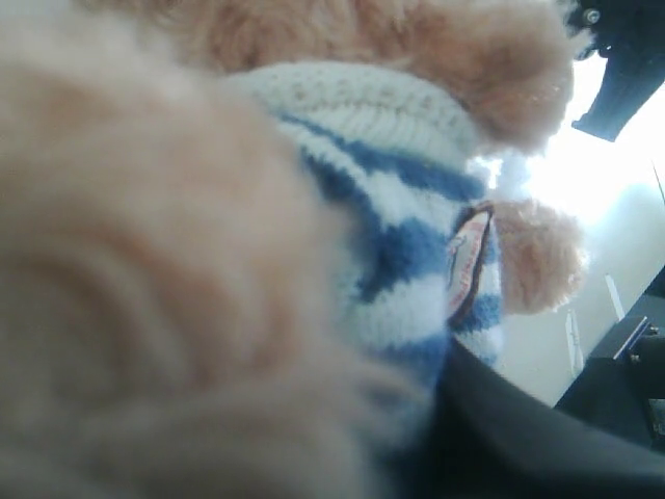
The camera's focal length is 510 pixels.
Depth reading at the spot at pixel (642, 403)?
Answer:
52.7 centimeters
